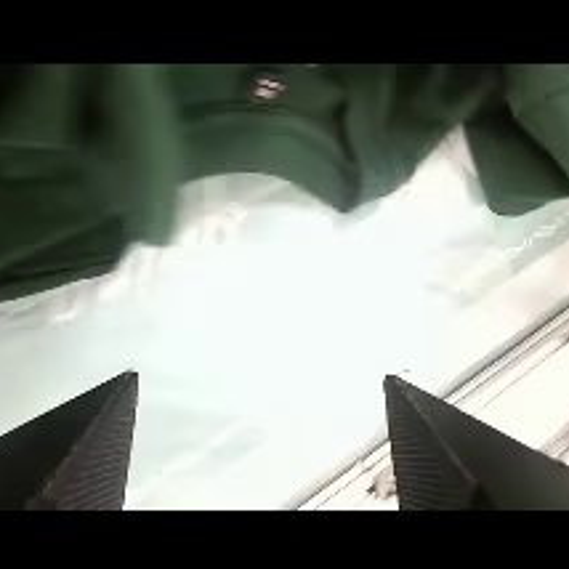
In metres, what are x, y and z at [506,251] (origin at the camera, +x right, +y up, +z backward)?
(0.140, 0.021, -0.406)

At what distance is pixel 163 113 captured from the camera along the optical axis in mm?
228

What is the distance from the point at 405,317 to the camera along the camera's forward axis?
368 millimetres

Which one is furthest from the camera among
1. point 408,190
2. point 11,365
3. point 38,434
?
point 408,190

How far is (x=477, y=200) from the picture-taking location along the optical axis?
37.7 centimetres

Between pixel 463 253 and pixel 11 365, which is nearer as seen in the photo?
pixel 11 365

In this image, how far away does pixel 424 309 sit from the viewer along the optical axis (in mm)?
375

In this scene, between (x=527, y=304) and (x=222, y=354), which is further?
(x=527, y=304)

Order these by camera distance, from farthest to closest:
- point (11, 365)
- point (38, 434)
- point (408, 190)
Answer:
point (408, 190), point (11, 365), point (38, 434)

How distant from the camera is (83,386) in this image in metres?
0.27

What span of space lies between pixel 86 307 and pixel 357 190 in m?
0.14

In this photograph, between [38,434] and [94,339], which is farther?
[94,339]

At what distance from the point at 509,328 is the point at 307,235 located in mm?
191

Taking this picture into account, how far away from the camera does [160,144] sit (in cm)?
23.0

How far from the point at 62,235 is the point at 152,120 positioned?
2.11 inches

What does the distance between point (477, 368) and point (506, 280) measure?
6.0 cm

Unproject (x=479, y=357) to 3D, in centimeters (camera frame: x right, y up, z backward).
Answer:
(12.8, -4.8, -42.1)

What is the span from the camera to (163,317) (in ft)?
0.91

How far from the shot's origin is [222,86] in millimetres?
243

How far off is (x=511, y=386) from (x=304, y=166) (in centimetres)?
25.4

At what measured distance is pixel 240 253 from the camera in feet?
0.96

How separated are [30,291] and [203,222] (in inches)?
3.08

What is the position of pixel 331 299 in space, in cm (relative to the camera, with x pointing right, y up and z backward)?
(2.4, -0.8, -33.1)
